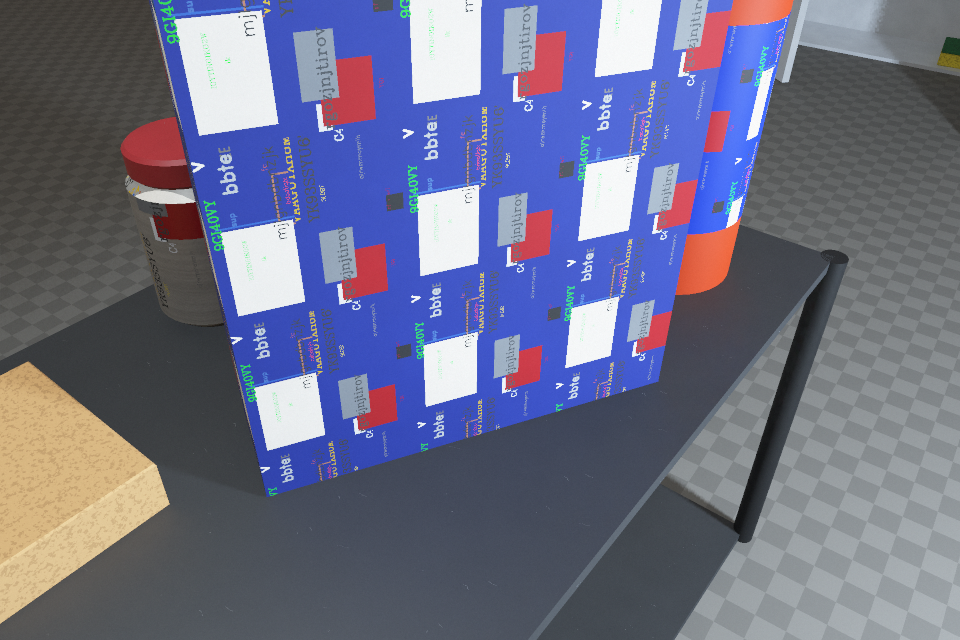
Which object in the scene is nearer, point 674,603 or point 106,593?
point 106,593

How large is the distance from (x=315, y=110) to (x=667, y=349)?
0.779 feet

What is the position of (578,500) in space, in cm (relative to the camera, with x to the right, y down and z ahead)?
(4.1, 7.5, 33.0)

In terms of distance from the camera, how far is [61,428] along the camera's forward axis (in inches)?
12.81

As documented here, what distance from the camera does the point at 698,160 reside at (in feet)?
1.040

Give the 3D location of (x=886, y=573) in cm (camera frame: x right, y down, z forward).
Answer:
(31.8, 19.9, 61.9)

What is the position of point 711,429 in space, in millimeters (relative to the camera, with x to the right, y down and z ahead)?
(218, 103, 743)

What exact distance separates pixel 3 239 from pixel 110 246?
0.462 feet

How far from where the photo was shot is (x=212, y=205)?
0.811 feet

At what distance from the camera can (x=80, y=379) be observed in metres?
0.387

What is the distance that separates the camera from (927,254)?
3.263 feet

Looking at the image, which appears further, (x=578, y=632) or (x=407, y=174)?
(x=578, y=632)

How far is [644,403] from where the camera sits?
1.239ft

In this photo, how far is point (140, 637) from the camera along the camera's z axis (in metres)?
0.279

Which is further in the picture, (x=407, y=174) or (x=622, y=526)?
(x=622, y=526)

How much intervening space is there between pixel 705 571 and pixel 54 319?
0.718 m

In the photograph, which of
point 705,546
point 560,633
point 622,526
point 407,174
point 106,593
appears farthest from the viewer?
point 705,546

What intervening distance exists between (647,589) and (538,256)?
0.378m

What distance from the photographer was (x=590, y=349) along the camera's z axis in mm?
356

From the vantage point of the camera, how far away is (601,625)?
57.2cm

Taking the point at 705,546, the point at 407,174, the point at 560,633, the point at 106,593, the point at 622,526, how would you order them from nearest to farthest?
the point at 407,174 → the point at 106,593 → the point at 622,526 → the point at 560,633 → the point at 705,546

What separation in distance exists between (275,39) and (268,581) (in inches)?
7.62

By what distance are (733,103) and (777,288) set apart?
12.4 centimetres
